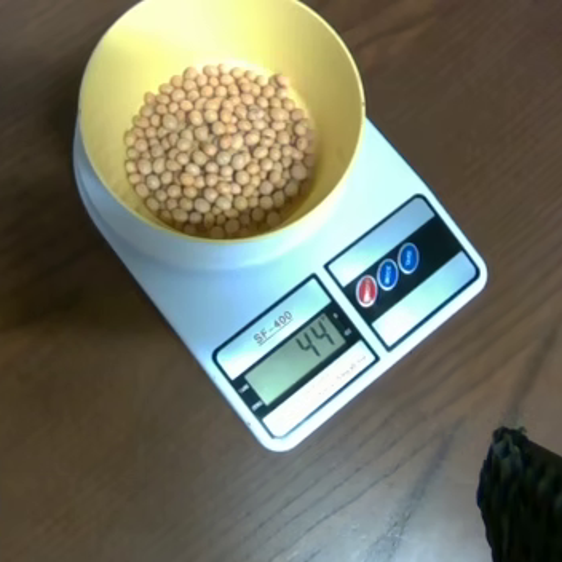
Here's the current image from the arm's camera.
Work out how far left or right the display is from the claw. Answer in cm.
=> right: 2.0
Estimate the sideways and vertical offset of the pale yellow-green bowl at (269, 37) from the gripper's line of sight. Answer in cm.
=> right: 1.6 / up: 7.1
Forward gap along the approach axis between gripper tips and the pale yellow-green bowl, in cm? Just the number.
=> 20.2
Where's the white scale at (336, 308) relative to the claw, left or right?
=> right
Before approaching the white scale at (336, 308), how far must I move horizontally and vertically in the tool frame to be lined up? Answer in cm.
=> right: 5.1 / down: 5.5
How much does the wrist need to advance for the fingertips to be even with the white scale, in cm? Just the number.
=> 16.4
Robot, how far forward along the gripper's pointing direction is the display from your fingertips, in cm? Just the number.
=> 14.3
